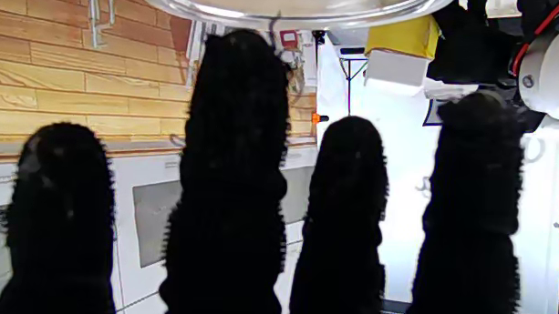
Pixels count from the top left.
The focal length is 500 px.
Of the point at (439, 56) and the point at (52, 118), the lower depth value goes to the point at (439, 56).
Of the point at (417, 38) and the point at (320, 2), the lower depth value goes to the point at (320, 2).
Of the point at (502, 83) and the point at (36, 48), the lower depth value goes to the point at (502, 83).
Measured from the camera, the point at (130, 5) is seven hundred fifty-five millimetres away.
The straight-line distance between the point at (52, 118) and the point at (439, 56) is four hundred fifty-five millimetres.
